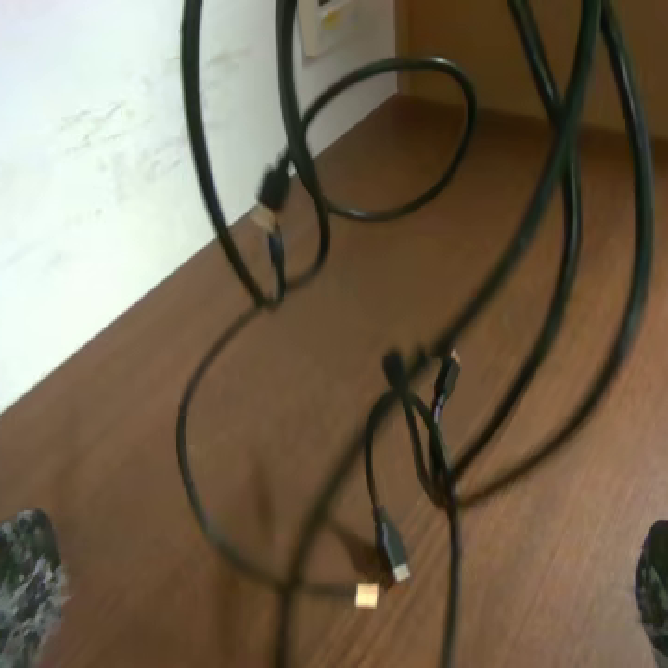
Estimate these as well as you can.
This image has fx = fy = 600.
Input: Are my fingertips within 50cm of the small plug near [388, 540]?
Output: yes
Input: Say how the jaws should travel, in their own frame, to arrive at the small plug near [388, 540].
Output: right: 2.2cm / down: 25.5cm / forward: 25.7cm
